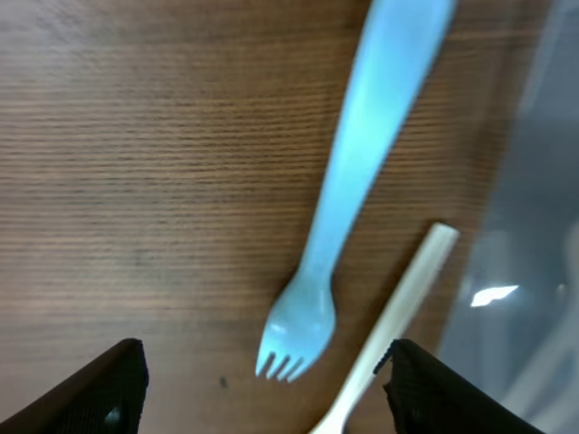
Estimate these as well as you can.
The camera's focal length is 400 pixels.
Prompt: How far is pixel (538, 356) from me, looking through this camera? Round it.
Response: about 18 cm

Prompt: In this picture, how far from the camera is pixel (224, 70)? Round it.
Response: about 12 cm

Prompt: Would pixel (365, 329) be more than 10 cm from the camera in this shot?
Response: yes

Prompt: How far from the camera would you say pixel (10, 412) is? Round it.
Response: about 18 cm

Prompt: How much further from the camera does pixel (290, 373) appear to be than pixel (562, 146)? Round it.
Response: about 3 cm

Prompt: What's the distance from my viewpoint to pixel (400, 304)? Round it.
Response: about 16 cm

